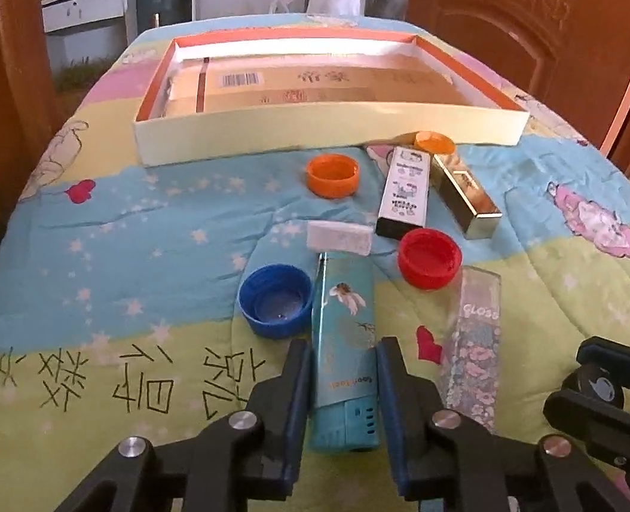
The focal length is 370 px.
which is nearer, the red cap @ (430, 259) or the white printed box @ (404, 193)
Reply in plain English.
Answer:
The red cap is in front.
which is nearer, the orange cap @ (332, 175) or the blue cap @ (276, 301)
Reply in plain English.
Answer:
The blue cap is in front.
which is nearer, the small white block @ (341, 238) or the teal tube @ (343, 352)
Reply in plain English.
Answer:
The teal tube is in front.
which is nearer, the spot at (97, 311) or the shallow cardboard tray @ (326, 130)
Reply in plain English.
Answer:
The spot at (97, 311) is in front.
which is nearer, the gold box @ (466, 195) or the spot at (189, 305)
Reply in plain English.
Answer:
The spot at (189, 305) is in front.
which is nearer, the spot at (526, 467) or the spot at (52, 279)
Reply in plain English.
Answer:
The spot at (526, 467) is in front.
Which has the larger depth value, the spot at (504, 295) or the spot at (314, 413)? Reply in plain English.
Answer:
That's the spot at (504, 295).
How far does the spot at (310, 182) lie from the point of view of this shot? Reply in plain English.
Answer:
Looks like 20.5cm.
